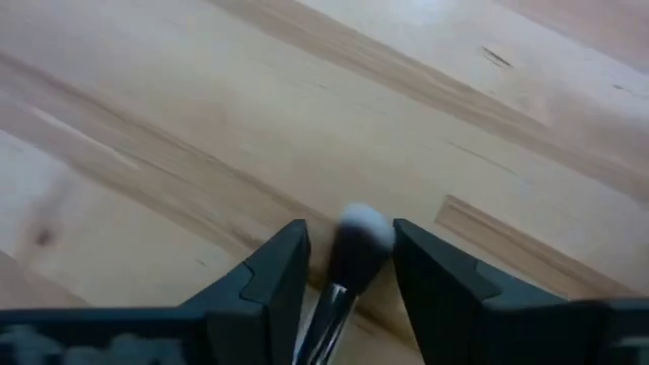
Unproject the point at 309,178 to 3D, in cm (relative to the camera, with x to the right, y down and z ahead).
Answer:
(-0.4, 0.0, 11.2)

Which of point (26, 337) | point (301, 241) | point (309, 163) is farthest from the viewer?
point (309, 163)

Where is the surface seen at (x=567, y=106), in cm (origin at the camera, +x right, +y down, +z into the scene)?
(9.2, -2.7, 12.2)

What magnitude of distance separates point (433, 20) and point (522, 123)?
0.05m

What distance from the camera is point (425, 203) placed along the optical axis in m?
0.11

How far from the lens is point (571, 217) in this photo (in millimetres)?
112

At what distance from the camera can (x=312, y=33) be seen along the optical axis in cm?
12.5

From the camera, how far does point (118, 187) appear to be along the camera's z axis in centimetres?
10.9

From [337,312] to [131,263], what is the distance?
0.217ft

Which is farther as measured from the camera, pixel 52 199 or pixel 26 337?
pixel 52 199

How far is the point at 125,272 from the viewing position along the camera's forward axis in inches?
4.03

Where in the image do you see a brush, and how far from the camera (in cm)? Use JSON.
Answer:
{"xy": [357, 241], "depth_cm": 10.5}

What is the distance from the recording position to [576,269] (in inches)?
4.26

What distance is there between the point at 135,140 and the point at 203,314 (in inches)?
3.85

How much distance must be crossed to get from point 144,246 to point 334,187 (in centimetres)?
6.4

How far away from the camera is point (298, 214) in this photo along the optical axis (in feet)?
0.36

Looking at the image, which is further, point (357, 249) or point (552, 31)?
point (552, 31)

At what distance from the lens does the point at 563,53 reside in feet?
0.42
